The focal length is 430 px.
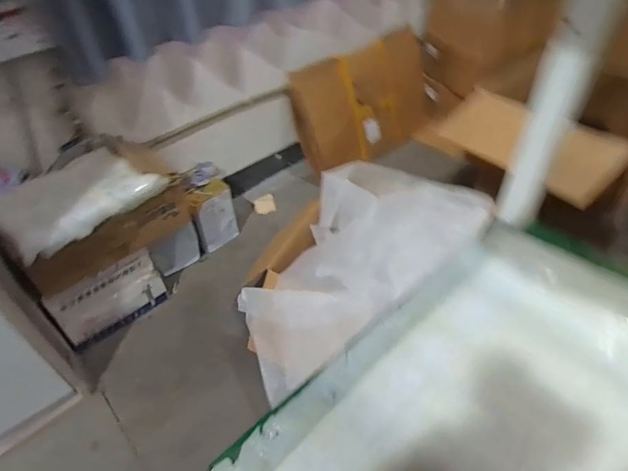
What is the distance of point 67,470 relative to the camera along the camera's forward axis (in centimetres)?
118.8

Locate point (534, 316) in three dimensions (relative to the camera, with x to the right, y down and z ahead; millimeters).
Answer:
(283, 105, 546)

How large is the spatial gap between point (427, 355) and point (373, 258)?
0.705 m

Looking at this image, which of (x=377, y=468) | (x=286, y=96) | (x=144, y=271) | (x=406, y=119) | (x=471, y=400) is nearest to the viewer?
(x=377, y=468)

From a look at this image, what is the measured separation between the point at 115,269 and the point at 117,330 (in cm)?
28.2

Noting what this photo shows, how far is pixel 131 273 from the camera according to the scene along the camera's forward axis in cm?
143.8

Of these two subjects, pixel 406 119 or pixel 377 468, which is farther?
pixel 406 119

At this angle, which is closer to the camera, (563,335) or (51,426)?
(563,335)

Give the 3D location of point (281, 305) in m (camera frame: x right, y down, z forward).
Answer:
(-0.092, 0.197, 1.205)

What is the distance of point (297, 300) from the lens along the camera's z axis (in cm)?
119.8

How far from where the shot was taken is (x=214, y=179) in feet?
5.619

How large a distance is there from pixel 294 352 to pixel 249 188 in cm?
107.0

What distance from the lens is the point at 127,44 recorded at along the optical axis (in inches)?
54.68

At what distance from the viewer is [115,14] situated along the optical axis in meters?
1.310

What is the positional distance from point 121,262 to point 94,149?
0.401 metres

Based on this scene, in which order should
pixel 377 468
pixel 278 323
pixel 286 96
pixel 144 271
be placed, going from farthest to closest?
pixel 286 96, pixel 144 271, pixel 278 323, pixel 377 468

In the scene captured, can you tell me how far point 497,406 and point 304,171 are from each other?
70.11 inches

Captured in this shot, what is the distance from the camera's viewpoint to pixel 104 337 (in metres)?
1.506

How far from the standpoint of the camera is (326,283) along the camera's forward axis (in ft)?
3.949

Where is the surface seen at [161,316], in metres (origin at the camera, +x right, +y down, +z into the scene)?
(-0.532, 0.281, 1.491)

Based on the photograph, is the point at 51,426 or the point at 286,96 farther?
the point at 286,96

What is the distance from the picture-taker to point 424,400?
0.482m

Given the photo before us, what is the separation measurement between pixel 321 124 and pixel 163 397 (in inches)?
52.69
